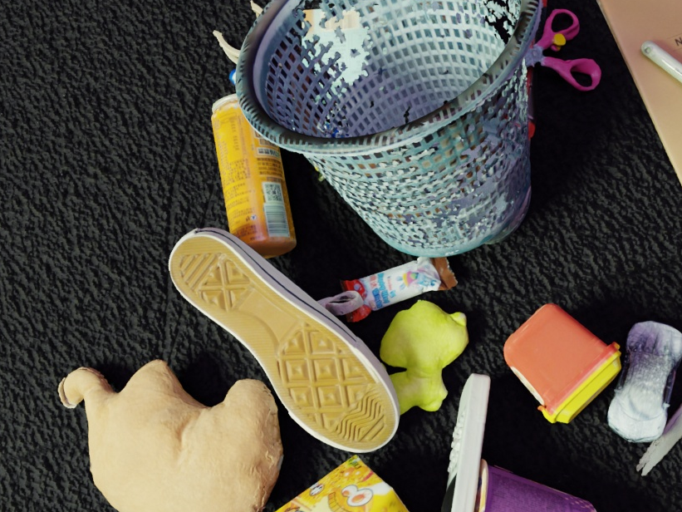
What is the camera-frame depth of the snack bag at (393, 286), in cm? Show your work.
Opposite edges: (344, 316), (457, 281)
Physical span across the view ≈ 10.7 cm
Apparent span = √((457 - 344)² + (316 - 281)²) = 118 px
Focal length ≈ 760 px
Depth = focal length × physical span / apparent span = 760 × 10.7 / 118 = 68.9 cm
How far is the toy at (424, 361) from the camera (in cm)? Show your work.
Opposite edges: (423, 299), (423, 410)
Physical span across the view ≈ 9.8 cm
Apparent span = 410 - 299 = 111 px
Depth = focal length × physical span / apparent span = 760 × 9.8 / 111 = 67.1 cm
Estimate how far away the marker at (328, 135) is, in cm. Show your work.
Opposite edges: (215, 104), (349, 136)
Physical span across the view ≈ 13.4 cm
Apparent span = √((349 - 215)² + (136 - 104)²) = 138 px
Depth = focal length × physical span / apparent span = 760 × 13.4 / 138 = 73.8 cm
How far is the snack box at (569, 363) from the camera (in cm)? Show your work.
Opposite edges: (526, 320), (597, 395)
Physical span across the view ≈ 8.6 cm
Apparent span = √((597 - 526)² + (395 - 320)²) = 103 px
Depth = focal length × physical span / apparent span = 760 × 8.6 / 103 = 63.5 cm
